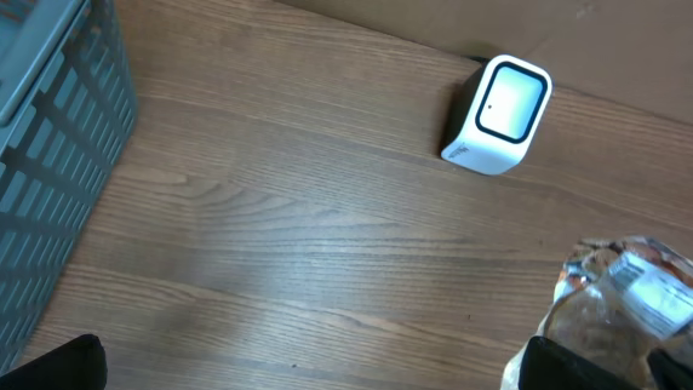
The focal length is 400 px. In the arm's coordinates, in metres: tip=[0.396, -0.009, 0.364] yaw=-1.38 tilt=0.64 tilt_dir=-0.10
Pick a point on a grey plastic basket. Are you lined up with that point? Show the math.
Grey plastic basket: pixel (27, 104)
Going straight down, the gripper lands at: (237, 296)
Error right in the picture: about -0.119 m
Error up in the picture: about 0.103 m
Picture right, in the arm's axes = (cos(yaw), sin(yaw)) = (cos(-1.38), sin(-1.38)) = (0.190, -0.982)
Picture up, in the arm's axes = (-sin(yaw), cos(yaw)) = (0.982, 0.190)
Move = error right * picture right + error up * picture up = -0.119 * (0.190, -0.982) + 0.103 * (0.982, 0.190) = (0.079, 0.136) m
Target = tip + move = (0.396, -0.009) + (0.079, 0.136) = (0.475, 0.127) m
Distance to move = sqrt(0.079^2 + 0.136^2) = 0.157 m
Lined up (within 0.02 m)? 0.157 >= 0.02, so no
